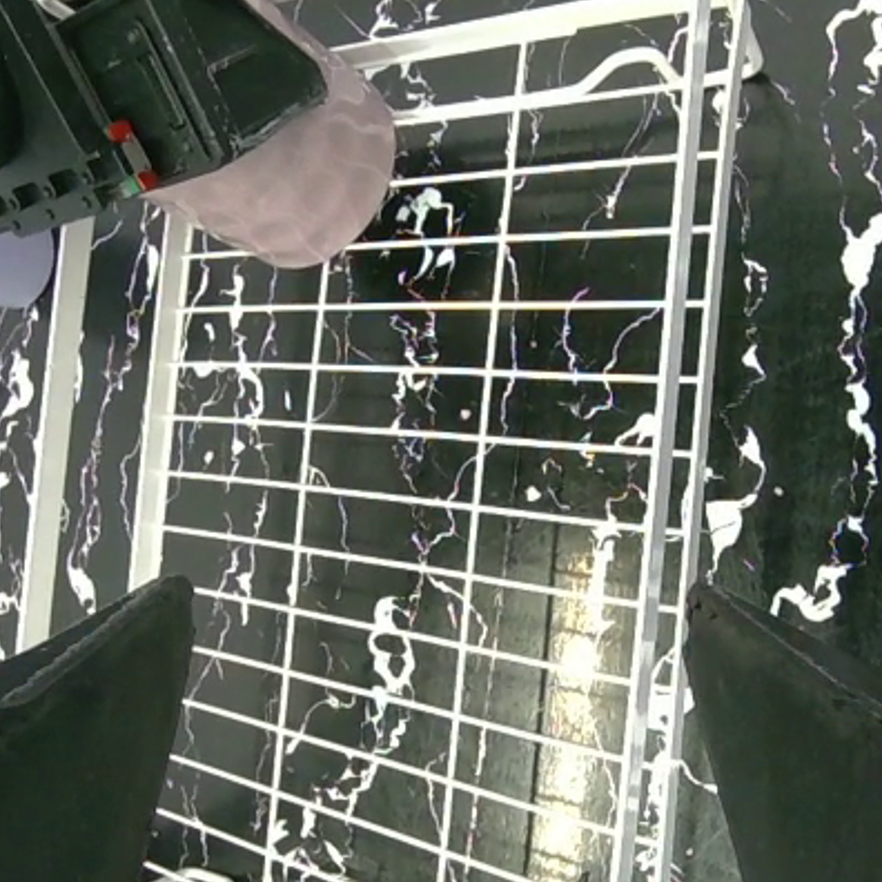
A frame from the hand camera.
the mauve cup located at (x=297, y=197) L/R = Left
